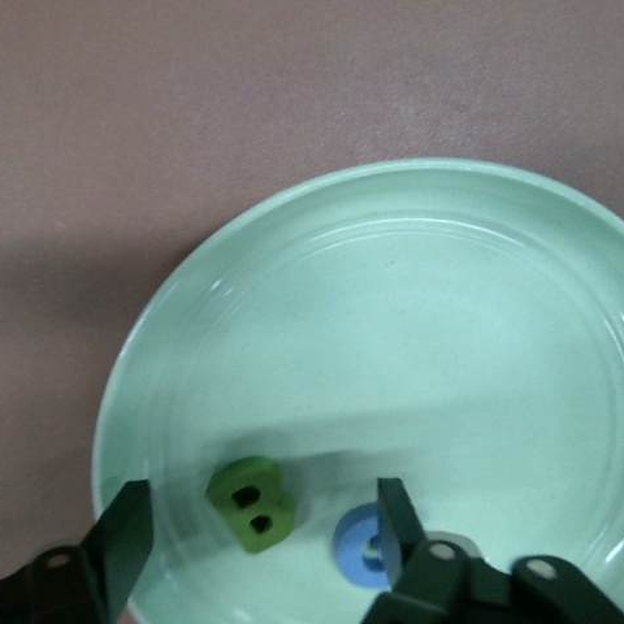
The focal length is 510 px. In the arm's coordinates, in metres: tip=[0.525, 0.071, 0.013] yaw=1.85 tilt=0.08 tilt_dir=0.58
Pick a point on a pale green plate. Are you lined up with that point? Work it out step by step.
Pale green plate: pixel (451, 325)
Spot straight below the gripper: (264, 488)
Offset right in the picture ≈ 0.062 m
Offset up in the picture ≈ 0.054 m
Picture right, in the arm's axes = (cos(yaw), sin(yaw)) = (cos(1.85), sin(1.85)) = (-0.276, 0.961)
Picture up, in the arm's axes = (-sin(yaw), cos(yaw)) = (-0.961, -0.276)
Move = offset right × picture right + offset up × picture up = 0.062 × (-0.276, 0.961) + 0.054 × (-0.961, -0.276) = (-0.069, 0.045) m
New position = tip + move = (0.525, 0.071) + (-0.069, 0.045) = (0.456, 0.116) m
Length of the move = √((-0.069)² + 0.045²) = 0.082 m
Lined up (within 0.02 m)? 0.082 ≥ 0.02, so no
